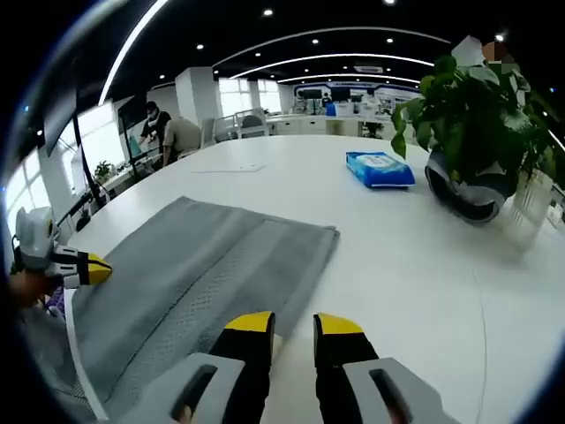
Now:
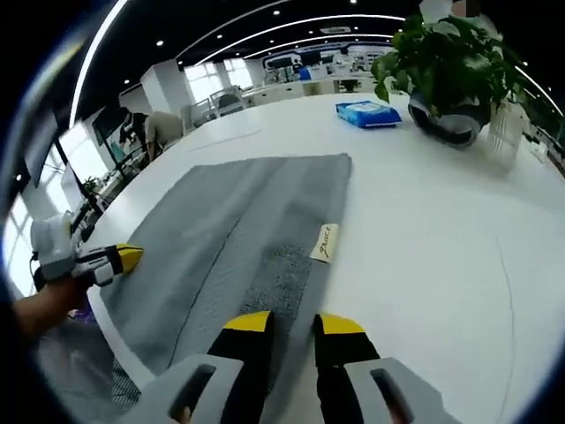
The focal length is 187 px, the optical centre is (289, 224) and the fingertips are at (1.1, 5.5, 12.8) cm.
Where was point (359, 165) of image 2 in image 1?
[350, 235]
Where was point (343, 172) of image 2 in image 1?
[325, 249]
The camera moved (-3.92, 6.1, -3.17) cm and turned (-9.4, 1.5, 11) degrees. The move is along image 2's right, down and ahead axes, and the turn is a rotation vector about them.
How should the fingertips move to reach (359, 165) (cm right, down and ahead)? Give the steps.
In image 1: (350, 235)
Lens distortion: too large to triangulate
Depth ≈ 24.7 cm
Right of the camera ≈ 10.1 cm
Down from the camera ≈ -8.6 cm
Offset = (right, down, depth) − fingertips = (10.1, -8.6, 24.7) − (1.1, 5.5, 12.8) = (9.0, -14.1, 11.9) cm
Between the fingers? no
